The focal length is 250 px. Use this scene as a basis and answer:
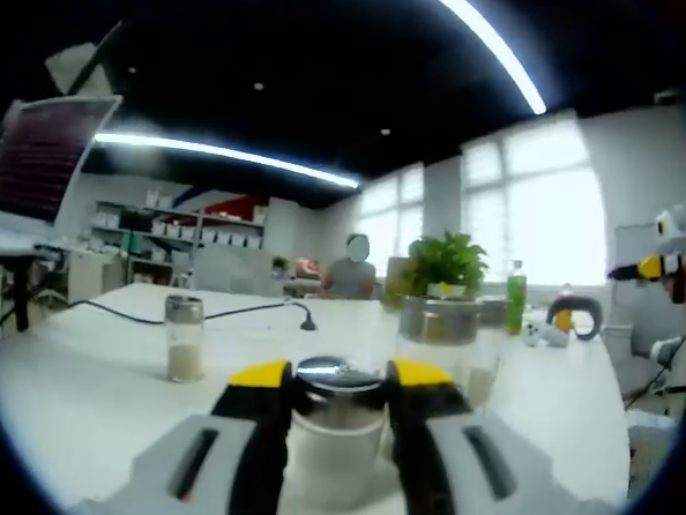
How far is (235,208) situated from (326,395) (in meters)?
5.524

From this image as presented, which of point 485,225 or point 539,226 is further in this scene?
point 485,225

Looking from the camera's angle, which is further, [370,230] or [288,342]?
[370,230]

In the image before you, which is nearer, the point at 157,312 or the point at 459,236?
the point at 157,312

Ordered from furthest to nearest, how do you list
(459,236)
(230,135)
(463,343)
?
(230,135), (459,236), (463,343)

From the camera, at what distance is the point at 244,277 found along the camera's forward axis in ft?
4.579

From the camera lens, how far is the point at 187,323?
0.199 metres

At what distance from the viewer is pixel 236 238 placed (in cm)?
477.5

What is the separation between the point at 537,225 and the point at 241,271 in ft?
8.627

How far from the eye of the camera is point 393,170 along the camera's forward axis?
384.0 cm

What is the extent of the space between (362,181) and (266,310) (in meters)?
4.141

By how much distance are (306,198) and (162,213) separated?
11.166 ft

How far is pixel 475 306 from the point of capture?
129 millimetres

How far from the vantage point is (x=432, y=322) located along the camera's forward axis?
0.131 m

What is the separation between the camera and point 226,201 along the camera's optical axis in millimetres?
4846

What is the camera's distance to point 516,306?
1.751 ft

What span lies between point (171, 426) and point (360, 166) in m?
4.408

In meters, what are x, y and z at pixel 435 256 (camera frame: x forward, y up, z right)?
(0.938, 0.002, 0.381)

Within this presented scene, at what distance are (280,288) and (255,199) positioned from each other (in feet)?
10.213

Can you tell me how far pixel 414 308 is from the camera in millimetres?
143

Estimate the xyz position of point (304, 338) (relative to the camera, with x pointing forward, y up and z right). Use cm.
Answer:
(45.8, -16.2, -7.7)

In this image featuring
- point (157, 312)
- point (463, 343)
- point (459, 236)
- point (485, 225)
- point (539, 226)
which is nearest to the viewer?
point (463, 343)

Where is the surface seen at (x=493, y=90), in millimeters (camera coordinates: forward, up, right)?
(1742, 1792, 1629)
